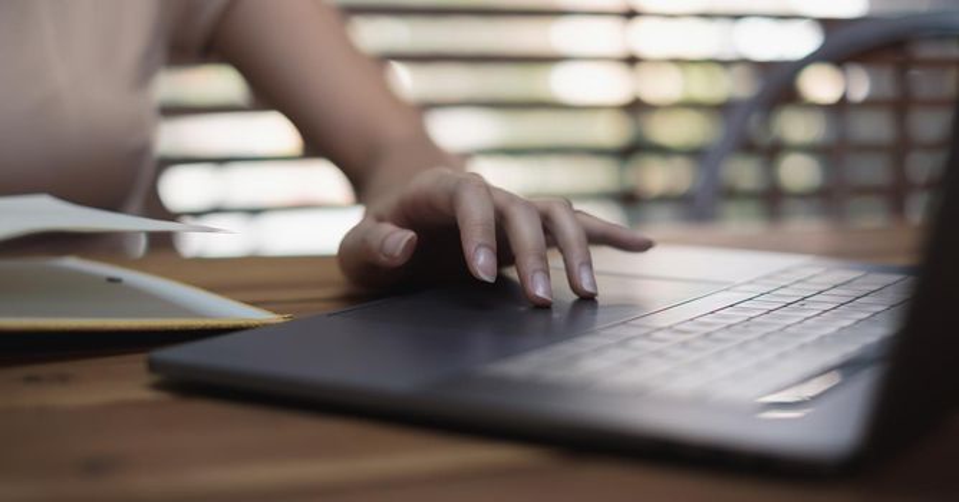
farther of the spot at pixel <547, 415> and the laptop keyboard at <731, 339> = the laptop keyboard at <731, 339>
the spot at pixel <953, 304> z-depth = 50 centimetres
estimated 3D distance, the spot at pixel <547, 415> to the laptop keyboard at <731, 339> = 12 centimetres
straight-line distance the spot at pixel <953, 304> to the spot at pixel <597, 428> = 12 centimetres
